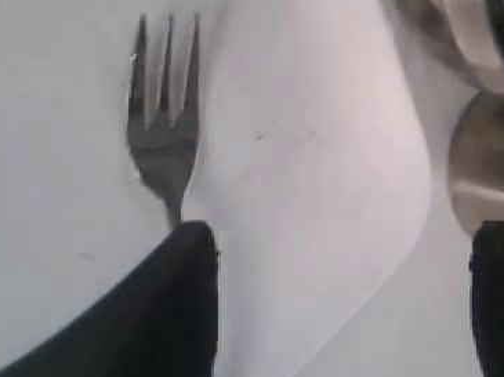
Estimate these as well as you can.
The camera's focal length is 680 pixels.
how far ahead along the gripper direction is the fork located at (x=166, y=122)
(Unit: inches)
Answer: 3.3 inches
How far is the fork located at (x=166, y=122) displaced sideways from the gripper fingers? (Unit: inches)
Answer: left: 2.0 inches
